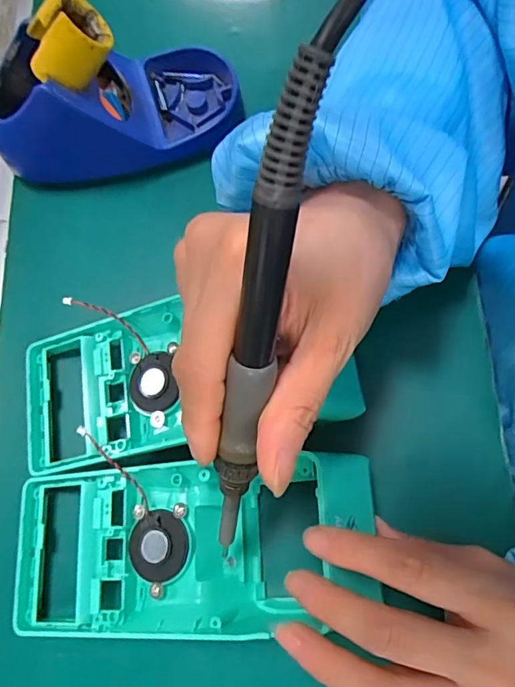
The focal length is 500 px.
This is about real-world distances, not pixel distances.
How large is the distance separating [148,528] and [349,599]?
11.3 cm

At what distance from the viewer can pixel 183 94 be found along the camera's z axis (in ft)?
1.203

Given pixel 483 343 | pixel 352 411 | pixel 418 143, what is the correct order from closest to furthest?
pixel 418 143 → pixel 352 411 → pixel 483 343

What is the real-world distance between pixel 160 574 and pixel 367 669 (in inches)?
4.53

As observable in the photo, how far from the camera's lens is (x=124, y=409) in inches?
11.18

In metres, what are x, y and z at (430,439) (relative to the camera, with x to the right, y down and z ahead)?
(0.105, 0.058, 0.292)

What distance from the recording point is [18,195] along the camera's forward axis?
0.357 meters

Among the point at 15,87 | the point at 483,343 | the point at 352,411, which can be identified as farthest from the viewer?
the point at 15,87

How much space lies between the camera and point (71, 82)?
0.986 feet

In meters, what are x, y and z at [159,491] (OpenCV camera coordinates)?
(-0.052, 0.080, 0.271)

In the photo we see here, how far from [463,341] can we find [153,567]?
217mm

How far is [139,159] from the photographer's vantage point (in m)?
0.342

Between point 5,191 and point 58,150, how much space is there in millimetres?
54

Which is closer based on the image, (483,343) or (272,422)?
(272,422)

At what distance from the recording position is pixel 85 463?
274 mm

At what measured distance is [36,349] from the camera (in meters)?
0.310

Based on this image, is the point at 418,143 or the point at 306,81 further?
the point at 418,143

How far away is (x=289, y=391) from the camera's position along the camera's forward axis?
17.2 centimetres

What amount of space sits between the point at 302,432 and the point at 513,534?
0.585 feet

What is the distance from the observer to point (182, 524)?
0.257m

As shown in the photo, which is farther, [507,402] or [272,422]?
[507,402]

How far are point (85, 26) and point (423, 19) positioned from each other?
187 millimetres

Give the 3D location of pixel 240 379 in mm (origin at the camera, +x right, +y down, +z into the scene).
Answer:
(-5, 12, 167)
